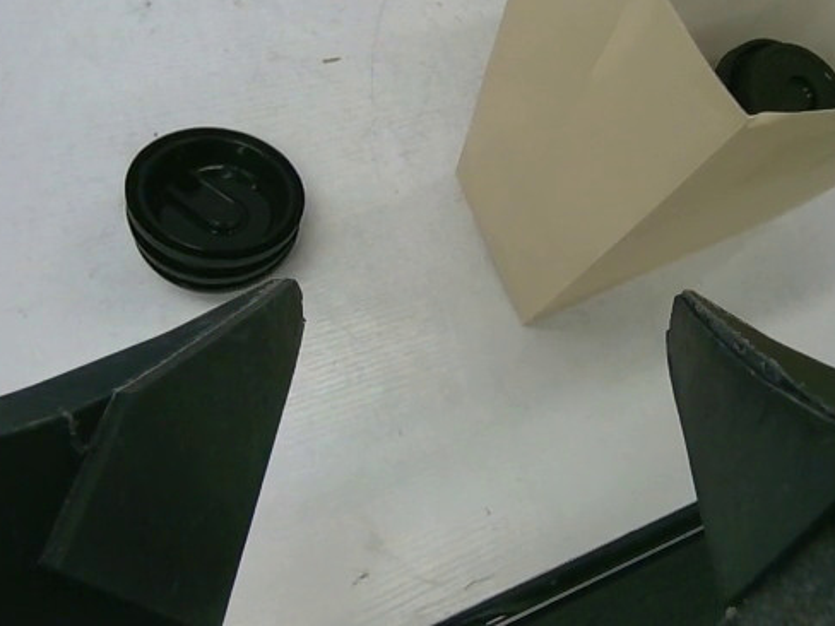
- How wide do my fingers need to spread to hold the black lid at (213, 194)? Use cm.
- The estimated width of the black lid at (213, 194) is 8.8 centimeters.
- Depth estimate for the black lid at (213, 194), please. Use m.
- In this image, the depth of the black lid at (213, 194) is roughly 0.377 meters.
